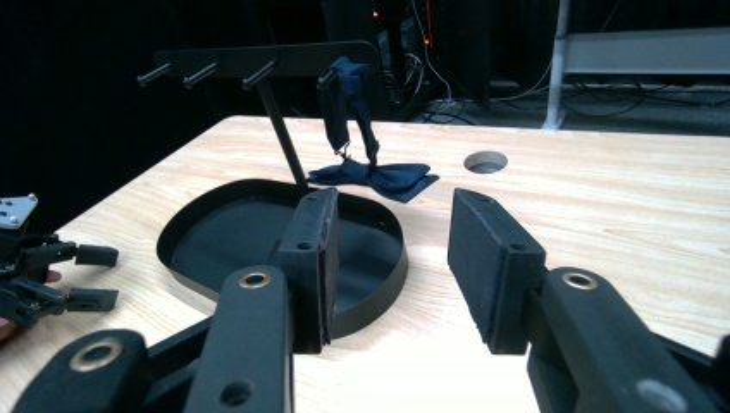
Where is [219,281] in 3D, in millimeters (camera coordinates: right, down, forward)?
(-148, 77, 382)

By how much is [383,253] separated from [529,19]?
1806mm

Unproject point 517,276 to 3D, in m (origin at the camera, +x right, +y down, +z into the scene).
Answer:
(0.030, 0.014, 0.074)

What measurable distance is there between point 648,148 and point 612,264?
0.181m

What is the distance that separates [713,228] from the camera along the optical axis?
0.994 ft

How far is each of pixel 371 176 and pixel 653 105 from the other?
1.826 meters

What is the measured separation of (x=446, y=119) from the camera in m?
1.878

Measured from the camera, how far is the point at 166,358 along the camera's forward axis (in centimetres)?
6.3

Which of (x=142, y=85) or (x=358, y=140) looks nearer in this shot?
(x=142, y=85)

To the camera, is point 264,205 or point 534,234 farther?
point 264,205

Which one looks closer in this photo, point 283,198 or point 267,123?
point 283,198

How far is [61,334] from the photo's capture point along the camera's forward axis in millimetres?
375

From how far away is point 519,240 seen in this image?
3.02 inches

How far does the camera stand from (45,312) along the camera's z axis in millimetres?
337

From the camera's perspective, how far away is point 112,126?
3.614 feet

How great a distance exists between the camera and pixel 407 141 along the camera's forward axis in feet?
1.714

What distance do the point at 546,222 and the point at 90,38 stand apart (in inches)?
49.10
